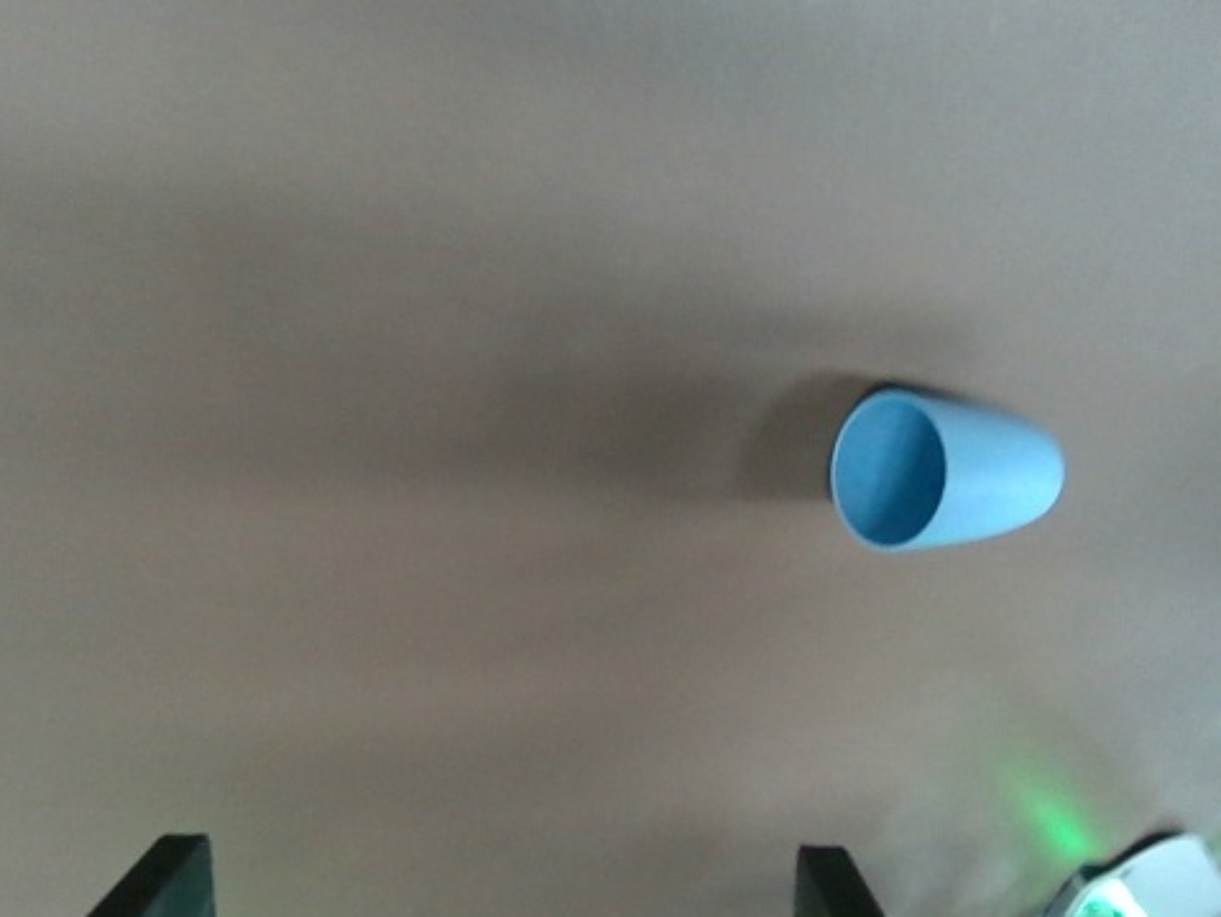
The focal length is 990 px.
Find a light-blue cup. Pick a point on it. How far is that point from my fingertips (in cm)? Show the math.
Where the fingertips would meet: at (505, 898), depth ≈ 16.4 cm
Light-blue cup: at (931, 473), depth ≈ 50.7 cm
Forward = object depth − fingertip depth = 50.7 − 16.4 = 34.3 cm
Right of the fingertips ≈ 19.7 cm
Down from the fingertips ≈ -8.8 cm
Distance = √(forward² + right² + down²) = √(34.3² + 19.7² + (-8.8)²) = 40.5 cm
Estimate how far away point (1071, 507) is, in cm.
62.8
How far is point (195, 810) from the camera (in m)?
0.529
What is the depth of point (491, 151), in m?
0.374
